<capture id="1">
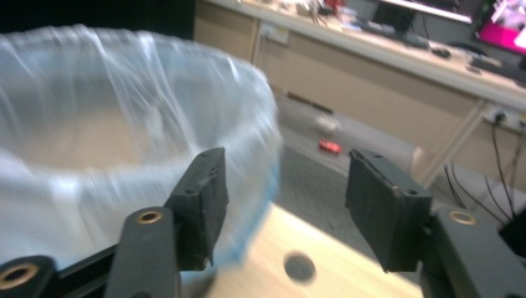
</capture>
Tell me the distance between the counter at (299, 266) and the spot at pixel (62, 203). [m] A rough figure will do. 0.35
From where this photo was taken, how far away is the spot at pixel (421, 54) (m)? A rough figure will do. 1.25
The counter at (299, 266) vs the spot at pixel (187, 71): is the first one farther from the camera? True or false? true
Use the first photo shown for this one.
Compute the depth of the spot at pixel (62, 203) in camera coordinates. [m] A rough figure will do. 0.13
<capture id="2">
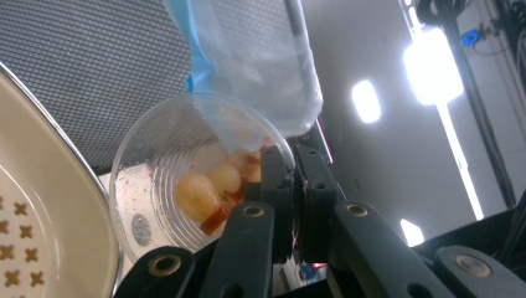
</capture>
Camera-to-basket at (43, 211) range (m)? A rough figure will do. 0.13
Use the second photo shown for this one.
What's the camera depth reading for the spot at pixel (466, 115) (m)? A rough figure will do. 2.25
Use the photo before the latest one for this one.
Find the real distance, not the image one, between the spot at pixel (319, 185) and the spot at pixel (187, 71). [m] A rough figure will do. 1.23
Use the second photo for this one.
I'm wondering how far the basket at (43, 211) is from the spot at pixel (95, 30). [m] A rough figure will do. 0.11
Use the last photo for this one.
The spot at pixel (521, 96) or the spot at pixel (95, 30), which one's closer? spot at pixel (95, 30)
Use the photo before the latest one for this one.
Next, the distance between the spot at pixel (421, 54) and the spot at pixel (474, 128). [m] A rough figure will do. 0.41
